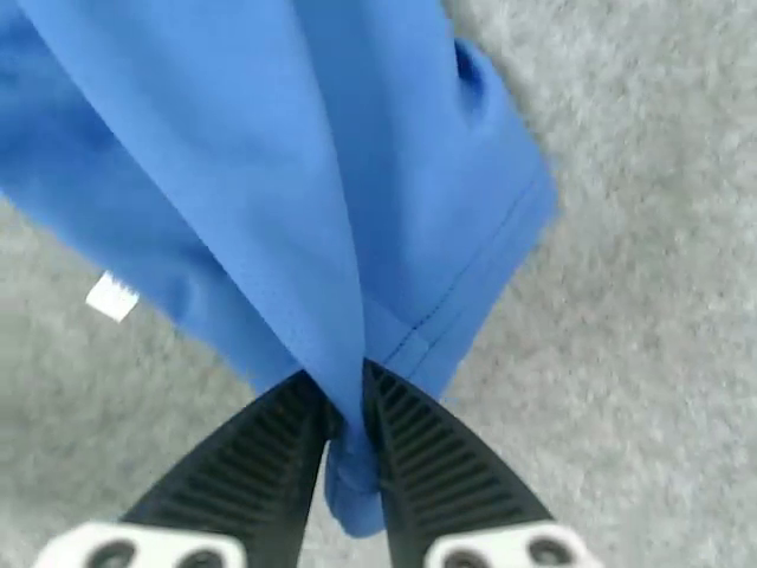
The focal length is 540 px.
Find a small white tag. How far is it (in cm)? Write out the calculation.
Position in the image: (112, 297)
Endpoints: (95, 285), (128, 311)
Size in the image = √((128 - 95)² + (311 - 285)²) = 42 px
True size ≈ 1.5 cm
Depth = focal length × true size / size in the image = 540 × 1.5 / 42 = 19.3 cm
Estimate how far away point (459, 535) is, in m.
0.08
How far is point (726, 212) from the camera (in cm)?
24.3
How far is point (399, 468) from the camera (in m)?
0.09
